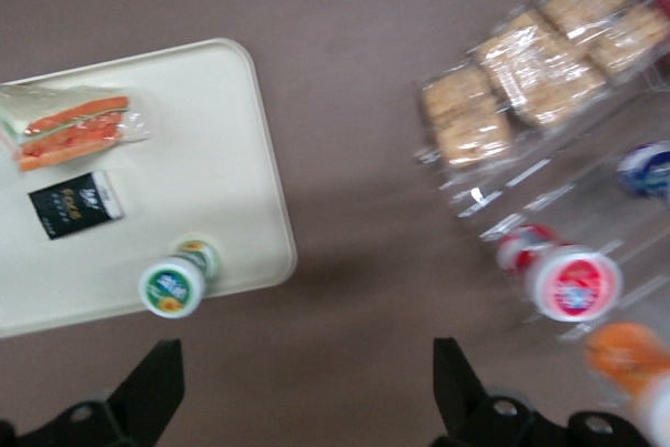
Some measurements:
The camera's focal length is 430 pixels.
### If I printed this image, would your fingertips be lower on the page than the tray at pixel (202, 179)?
Yes.

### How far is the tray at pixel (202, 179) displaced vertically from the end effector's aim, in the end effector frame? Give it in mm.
Up 32mm.

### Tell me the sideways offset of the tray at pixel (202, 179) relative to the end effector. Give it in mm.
Left 138mm.

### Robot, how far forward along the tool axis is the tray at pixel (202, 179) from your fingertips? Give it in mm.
Roughly 310mm.

